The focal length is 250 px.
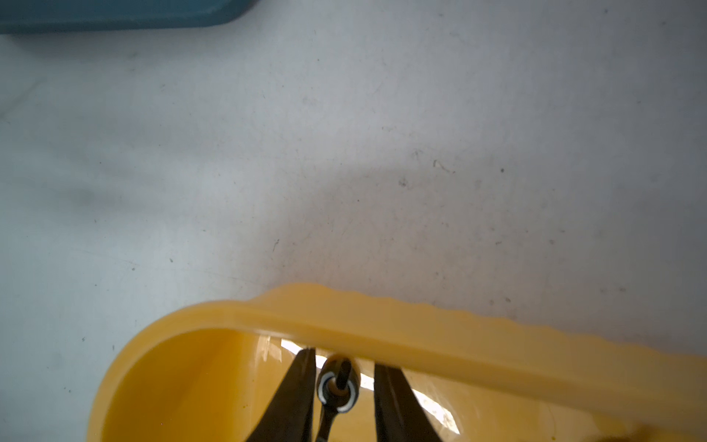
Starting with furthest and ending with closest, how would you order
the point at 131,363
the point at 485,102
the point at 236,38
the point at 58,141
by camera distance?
the point at 58,141 > the point at 236,38 > the point at 485,102 > the point at 131,363

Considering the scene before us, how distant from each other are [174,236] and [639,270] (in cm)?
21.9

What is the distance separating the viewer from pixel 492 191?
0.355ft

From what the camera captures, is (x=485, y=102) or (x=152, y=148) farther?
(x=152, y=148)

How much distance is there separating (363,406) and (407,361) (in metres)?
0.08

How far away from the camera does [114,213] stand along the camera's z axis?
14.7 cm

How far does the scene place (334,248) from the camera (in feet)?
0.40

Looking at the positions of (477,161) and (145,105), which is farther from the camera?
(145,105)

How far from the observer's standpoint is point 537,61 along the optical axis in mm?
103

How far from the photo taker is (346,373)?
0.12 meters

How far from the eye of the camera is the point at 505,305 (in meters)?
0.11

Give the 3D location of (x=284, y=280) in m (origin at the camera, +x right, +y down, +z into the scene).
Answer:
(-0.033, 0.029, 0.128)

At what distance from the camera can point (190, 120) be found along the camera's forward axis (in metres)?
0.14

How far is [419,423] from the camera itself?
2.45 inches

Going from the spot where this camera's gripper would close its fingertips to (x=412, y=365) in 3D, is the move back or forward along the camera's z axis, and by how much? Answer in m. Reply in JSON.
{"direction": "back", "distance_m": 0.036}

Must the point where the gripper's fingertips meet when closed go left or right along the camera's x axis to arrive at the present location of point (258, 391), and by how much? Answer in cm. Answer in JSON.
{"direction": "left", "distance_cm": 4.8}

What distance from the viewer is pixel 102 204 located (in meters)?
0.15

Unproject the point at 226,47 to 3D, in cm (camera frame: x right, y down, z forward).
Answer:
(-6.3, -8.5, 12.9)

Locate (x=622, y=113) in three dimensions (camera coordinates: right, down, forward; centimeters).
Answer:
(11.0, -4.0, 9.8)

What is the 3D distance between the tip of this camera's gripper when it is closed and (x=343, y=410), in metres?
0.04

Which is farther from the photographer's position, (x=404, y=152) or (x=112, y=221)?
(x=112, y=221)

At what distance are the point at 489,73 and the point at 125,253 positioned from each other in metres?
0.21

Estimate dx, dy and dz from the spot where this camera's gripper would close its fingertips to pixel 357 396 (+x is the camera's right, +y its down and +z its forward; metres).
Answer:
(0.004, 0.026, 0.021)

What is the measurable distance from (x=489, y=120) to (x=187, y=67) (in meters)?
0.16

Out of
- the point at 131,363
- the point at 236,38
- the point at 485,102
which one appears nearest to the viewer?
the point at 131,363

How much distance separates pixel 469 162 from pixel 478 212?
0.02 metres

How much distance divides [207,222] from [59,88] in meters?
0.13
